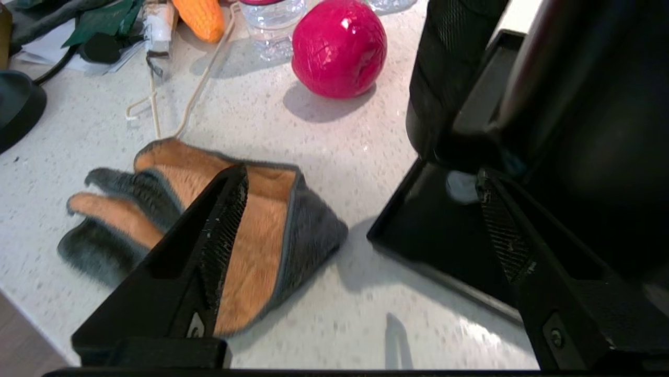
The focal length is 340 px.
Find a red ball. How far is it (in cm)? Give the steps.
Pixel: (338, 47)
Endpoints: (292, 49), (387, 49)
Apparent size = 387 − 292 = 95 px
Physical size ≈ 7.7 cm
Distance from the camera = focal length × physical size / apparent size = 340 × 7.7 / 95 = 27.6 cm
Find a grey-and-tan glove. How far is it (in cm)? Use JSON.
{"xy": [261, 235], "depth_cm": 20.5}
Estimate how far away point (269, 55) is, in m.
0.351
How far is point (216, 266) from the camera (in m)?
0.096
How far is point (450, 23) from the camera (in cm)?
12.1
